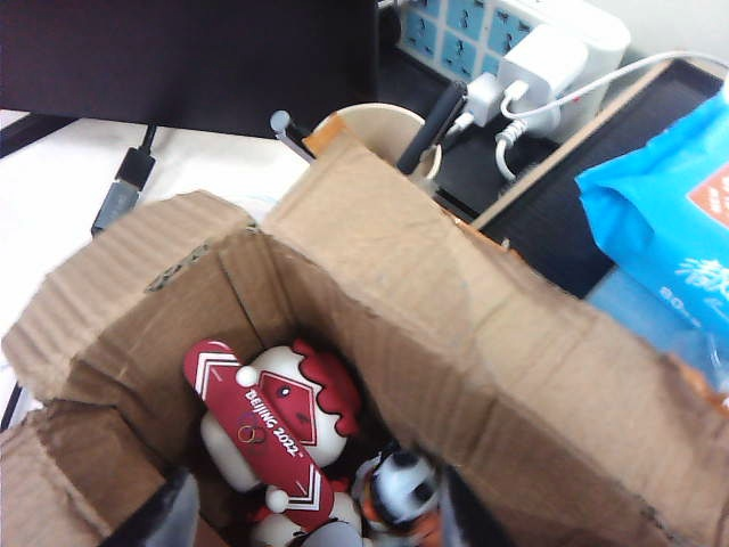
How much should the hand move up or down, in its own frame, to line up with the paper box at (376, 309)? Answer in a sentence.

The up/down offset of the paper box at (376, 309) from the tool axis, in the gripper's own frame, is 2.9 cm down.

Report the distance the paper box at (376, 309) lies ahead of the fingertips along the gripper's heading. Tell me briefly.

Something like 9.2 cm.

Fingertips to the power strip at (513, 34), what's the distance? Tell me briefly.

About 34.3 cm.

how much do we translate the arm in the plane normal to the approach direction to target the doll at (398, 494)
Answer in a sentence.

It needs 1.8 cm to the right and 9.9 cm down.

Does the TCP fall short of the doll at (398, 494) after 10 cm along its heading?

No.

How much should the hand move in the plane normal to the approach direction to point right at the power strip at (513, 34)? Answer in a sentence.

The in-plane displacement from the gripper axis to the power strip at (513, 34) amounts to 9.9 cm to the right and 3.4 cm up.

